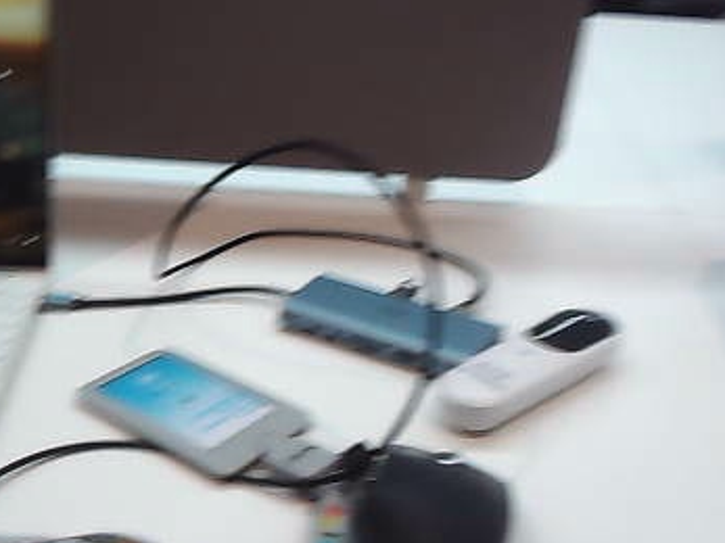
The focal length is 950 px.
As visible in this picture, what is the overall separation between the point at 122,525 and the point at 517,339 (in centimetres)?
23.6

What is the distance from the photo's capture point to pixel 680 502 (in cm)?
44.5

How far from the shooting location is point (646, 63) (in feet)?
3.91

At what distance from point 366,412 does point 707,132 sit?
60.0cm

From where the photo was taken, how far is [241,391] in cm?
48.9

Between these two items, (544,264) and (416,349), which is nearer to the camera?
(416,349)

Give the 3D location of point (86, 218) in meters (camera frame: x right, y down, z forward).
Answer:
(-0.201, -0.039, 0.685)

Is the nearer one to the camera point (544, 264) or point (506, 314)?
point (506, 314)

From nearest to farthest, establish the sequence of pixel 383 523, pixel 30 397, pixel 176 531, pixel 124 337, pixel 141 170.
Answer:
pixel 383 523 < pixel 176 531 < pixel 30 397 < pixel 124 337 < pixel 141 170

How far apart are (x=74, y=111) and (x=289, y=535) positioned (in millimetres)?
437

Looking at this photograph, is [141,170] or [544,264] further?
[141,170]

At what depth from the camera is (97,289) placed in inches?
23.22

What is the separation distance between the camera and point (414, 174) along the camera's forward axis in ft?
2.42

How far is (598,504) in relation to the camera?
43.8 centimetres

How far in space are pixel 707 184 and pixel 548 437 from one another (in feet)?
1.39

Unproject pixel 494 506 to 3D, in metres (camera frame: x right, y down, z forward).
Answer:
(0.052, 0.094, 0.379)

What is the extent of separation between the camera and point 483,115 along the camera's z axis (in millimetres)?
717

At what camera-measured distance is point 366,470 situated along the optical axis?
1.355 ft

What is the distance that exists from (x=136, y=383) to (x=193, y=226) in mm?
217

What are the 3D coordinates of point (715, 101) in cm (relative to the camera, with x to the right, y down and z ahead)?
(37.1, -17.8, 105.3)

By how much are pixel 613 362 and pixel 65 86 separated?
0.44m

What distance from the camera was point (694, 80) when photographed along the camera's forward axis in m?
1.13

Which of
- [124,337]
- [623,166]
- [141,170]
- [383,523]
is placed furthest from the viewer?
[623,166]
